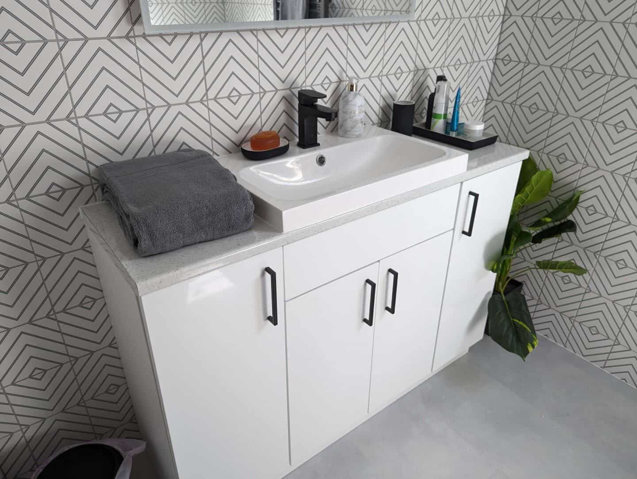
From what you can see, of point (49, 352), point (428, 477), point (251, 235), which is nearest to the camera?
point (251, 235)

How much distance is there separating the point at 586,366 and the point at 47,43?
236 cm

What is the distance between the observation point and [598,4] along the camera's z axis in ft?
5.99

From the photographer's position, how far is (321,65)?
1.69 m

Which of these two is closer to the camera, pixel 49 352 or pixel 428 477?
pixel 49 352

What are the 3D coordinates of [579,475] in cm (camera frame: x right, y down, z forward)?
(91, 83, 171)

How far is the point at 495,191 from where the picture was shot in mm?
1794

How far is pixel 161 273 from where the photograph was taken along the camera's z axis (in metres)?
1.03

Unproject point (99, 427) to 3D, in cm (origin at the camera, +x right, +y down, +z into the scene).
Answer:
(-73, 63, 163)

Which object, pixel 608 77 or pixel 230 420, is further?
pixel 608 77

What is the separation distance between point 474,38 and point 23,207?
1.83 meters

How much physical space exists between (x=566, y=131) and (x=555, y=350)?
3.30 feet

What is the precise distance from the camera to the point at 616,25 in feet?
5.90

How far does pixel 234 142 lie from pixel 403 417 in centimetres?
122

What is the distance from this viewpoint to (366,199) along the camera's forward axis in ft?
4.44

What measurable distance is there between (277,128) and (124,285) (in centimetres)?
78

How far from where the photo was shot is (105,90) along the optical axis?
1.28 meters

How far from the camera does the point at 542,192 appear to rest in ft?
6.51

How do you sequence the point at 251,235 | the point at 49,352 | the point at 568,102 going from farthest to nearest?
the point at 568,102 > the point at 49,352 > the point at 251,235

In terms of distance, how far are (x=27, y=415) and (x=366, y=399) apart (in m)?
1.09

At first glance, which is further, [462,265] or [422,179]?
[462,265]

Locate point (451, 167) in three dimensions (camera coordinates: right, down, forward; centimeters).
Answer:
(43, -23, 156)

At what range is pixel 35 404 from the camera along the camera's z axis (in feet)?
4.80
